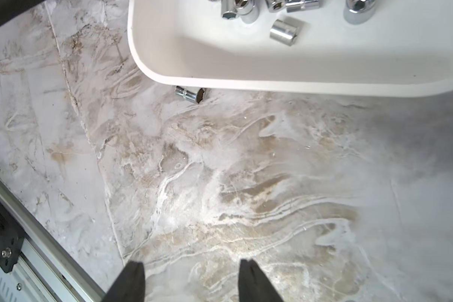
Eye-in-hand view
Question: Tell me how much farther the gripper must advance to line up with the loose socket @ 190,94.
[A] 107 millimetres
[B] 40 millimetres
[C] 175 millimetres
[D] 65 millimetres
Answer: C

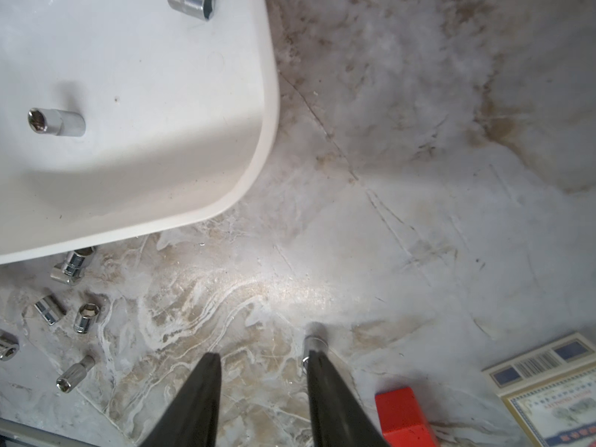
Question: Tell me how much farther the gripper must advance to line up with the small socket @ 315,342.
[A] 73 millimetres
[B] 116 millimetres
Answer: A

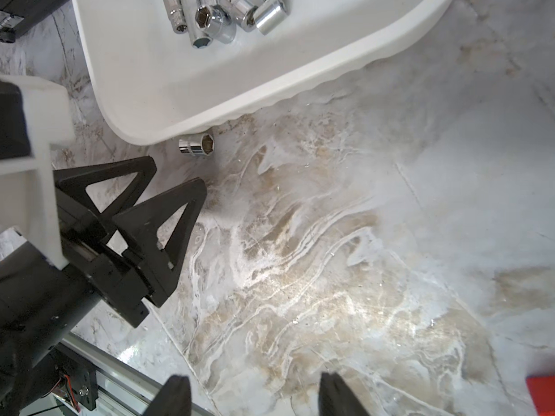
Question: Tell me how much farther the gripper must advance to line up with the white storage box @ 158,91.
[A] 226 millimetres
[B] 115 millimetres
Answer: A

